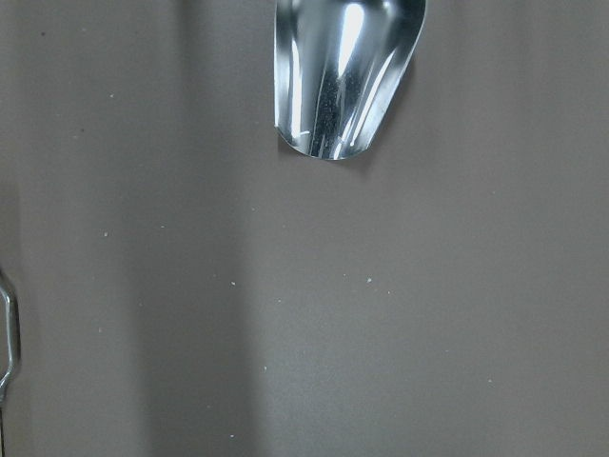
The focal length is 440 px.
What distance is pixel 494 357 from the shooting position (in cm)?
33.3

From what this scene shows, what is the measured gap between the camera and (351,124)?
0.309m

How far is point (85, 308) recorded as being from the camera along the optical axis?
0.335 meters

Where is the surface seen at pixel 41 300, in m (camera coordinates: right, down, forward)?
(-0.202, 0.056, 0.335)

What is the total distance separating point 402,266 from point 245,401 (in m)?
0.158

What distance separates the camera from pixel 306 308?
0.333 metres

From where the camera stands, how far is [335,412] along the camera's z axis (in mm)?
337

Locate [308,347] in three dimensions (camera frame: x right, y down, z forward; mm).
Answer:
(2, 91, 335)

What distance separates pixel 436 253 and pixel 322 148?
0.116 metres

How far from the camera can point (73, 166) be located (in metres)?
0.329

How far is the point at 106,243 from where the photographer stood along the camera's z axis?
33.2 centimetres

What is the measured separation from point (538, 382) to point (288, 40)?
0.310 metres

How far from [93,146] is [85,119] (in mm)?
21

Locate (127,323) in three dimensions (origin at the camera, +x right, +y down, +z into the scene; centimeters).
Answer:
(-13.6, 7.3, 33.5)

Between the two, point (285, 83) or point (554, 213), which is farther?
point (554, 213)

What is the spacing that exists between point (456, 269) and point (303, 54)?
0.626 ft

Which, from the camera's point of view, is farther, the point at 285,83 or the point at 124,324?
the point at 124,324

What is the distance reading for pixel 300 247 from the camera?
0.330m

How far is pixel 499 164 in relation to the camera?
1.064 feet

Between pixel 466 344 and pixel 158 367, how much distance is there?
23.5 centimetres
